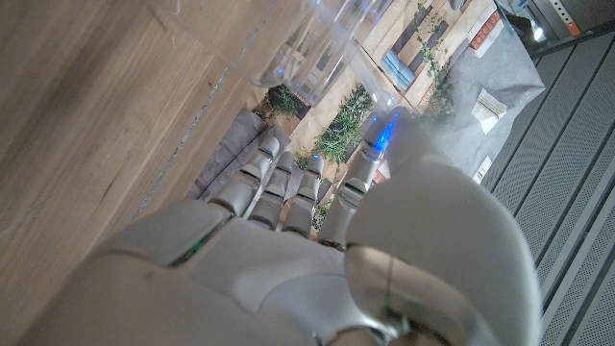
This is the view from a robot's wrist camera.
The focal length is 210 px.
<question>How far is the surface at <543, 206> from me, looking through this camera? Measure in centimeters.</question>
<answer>Measured from the camera, the surface at <543, 206> is 121.8 centimetres away.</answer>
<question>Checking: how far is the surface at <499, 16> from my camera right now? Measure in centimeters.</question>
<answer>The distance from the camera to the surface at <499, 16> comes out to 76.0 centimetres.</answer>
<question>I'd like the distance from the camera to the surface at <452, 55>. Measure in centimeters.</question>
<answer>The camera is separated from the surface at <452, 55> by 73.8 centimetres.</answer>
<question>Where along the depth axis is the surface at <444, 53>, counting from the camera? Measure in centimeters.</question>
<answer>Relative to the camera, the surface at <444, 53> sits at a depth of 72.9 centimetres.</answer>
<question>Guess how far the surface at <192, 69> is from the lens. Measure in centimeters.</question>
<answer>The range from the camera to the surface at <192, 69> is 25.3 centimetres.</answer>
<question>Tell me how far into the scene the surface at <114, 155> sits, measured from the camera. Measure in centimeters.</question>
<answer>The depth of the surface at <114, 155> is 21.1 centimetres.</answer>
